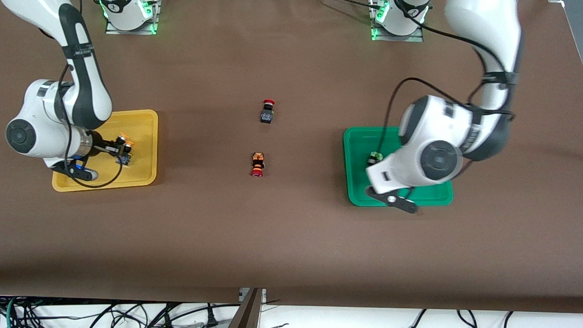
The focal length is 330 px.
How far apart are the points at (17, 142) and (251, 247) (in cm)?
65.4
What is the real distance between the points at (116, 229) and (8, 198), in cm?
37.5
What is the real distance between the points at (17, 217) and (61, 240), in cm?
16.7
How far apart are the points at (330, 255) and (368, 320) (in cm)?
20.5
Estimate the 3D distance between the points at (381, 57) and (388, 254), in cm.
69.6
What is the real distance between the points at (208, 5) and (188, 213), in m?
0.81
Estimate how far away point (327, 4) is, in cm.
129.2
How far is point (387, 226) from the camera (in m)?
1.02
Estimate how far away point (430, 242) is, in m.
1.01
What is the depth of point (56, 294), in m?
0.97
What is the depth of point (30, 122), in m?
0.67
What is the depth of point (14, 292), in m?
0.96
